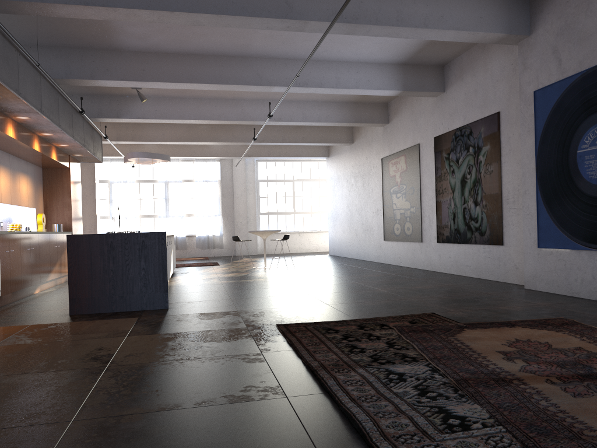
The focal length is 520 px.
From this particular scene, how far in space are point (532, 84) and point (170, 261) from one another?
7000 millimetres

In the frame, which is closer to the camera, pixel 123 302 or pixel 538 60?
pixel 123 302

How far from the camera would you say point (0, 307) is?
23.3ft

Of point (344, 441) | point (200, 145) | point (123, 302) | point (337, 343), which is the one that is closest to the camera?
point (344, 441)

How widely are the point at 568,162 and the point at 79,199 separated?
34.1 ft

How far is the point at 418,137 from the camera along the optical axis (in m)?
11.1

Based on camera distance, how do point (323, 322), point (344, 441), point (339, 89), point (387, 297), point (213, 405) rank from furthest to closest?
point (339, 89)
point (387, 297)
point (323, 322)
point (213, 405)
point (344, 441)

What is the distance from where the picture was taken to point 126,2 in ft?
19.0

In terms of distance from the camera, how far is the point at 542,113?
6808 millimetres

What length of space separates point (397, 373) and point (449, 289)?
4559mm

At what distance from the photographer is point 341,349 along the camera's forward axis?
390cm

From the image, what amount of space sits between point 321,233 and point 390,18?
49.1ft

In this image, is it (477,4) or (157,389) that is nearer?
(157,389)

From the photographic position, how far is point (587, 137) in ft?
19.9

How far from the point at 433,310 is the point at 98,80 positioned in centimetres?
651

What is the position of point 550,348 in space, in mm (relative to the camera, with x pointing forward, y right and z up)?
(3687, 1644, -808)

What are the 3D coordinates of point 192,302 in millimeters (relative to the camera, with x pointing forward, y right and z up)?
(6951, -1728, -904)

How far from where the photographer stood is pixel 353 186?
617 inches

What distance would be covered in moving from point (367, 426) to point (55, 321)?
15.2 ft

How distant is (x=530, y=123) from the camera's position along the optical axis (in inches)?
278

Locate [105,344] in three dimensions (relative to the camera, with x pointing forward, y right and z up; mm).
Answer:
(4435, -1848, -937)

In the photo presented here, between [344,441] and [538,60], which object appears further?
[538,60]

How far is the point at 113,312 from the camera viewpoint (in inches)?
247
